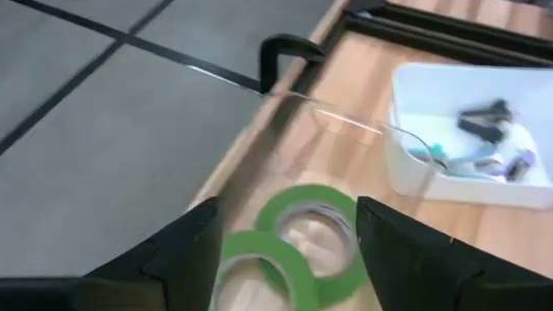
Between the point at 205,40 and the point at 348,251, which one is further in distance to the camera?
the point at 205,40

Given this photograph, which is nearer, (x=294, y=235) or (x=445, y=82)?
(x=294, y=235)

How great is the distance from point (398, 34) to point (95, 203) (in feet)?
4.136

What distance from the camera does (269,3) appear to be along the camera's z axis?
79.91 inches

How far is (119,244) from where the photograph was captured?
121.3 cm

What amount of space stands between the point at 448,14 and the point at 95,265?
50.64 inches

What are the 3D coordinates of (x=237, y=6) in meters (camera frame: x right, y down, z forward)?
(-0.239, -0.913, 2.024)

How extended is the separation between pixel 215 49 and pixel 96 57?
659 mm

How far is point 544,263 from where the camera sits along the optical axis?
0.345 meters

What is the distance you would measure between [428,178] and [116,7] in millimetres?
2280

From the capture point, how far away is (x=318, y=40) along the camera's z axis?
1.680ft

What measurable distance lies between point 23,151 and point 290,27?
1483 millimetres

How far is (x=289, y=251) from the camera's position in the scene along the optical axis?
302mm

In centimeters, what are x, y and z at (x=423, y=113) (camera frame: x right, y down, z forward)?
(18.9, -5.4, 43.7)

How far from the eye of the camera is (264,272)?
1.092ft

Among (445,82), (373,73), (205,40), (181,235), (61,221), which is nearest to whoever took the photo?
(181,235)

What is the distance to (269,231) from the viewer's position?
33.8cm

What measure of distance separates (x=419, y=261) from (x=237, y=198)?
322 millimetres

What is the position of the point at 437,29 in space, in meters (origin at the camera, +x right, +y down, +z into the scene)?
(0.259, -0.204, 0.545)

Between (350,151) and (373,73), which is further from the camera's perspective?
(373,73)

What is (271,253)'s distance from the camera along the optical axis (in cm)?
30.0

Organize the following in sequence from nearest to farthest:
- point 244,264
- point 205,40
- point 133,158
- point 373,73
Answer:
point 244,264
point 373,73
point 133,158
point 205,40

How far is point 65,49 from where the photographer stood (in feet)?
5.970
